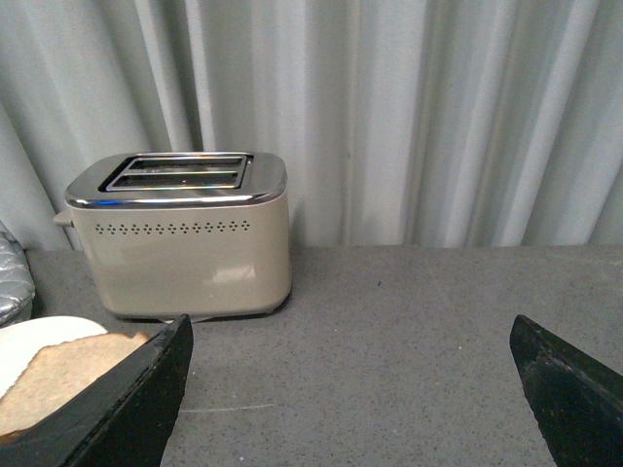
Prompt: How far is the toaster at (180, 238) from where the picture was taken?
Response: 435mm

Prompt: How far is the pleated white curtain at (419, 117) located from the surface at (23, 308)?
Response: 597mm

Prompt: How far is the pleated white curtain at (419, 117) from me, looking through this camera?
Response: 567mm

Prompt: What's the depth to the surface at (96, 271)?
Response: 463mm

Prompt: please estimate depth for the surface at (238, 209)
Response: 423mm

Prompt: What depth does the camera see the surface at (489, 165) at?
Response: 632mm

